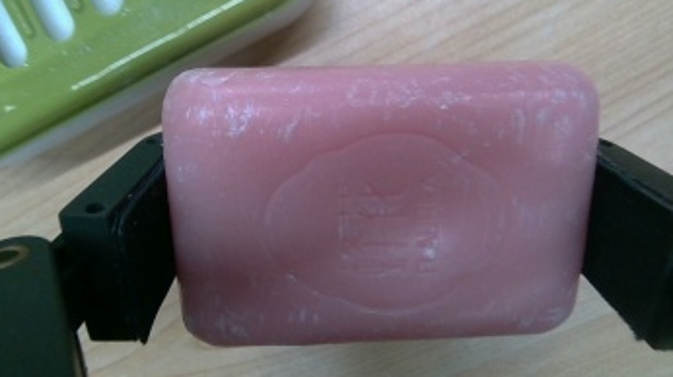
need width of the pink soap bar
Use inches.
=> 1.8 in
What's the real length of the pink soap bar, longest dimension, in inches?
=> 2.7 in
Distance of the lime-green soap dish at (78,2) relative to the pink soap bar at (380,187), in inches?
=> 4.6 in
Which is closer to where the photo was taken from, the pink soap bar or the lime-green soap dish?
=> The pink soap bar
